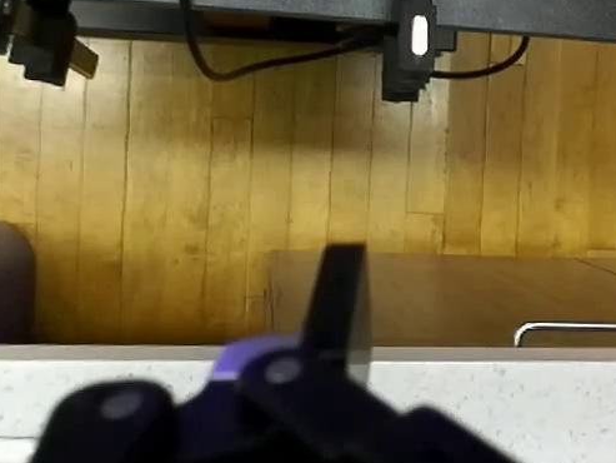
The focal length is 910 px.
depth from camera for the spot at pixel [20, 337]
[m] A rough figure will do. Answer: 1.26
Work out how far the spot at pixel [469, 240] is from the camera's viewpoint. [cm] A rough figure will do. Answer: 141
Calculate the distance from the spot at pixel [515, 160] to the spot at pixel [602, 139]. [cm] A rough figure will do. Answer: 15
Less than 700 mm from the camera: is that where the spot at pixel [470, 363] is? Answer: yes
